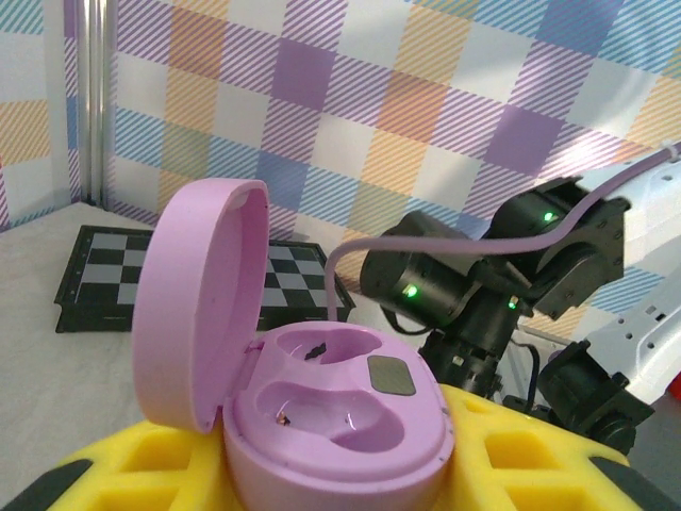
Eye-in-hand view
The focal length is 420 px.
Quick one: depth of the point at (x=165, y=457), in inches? About 2.7 inches.
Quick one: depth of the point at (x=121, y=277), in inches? About 19.8 inches.
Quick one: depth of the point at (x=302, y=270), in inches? About 24.7 inches.
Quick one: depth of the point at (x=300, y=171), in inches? About 27.9 inches.
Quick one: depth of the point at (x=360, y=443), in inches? About 2.7 inches.
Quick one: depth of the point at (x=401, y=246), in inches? About 11.0 inches.
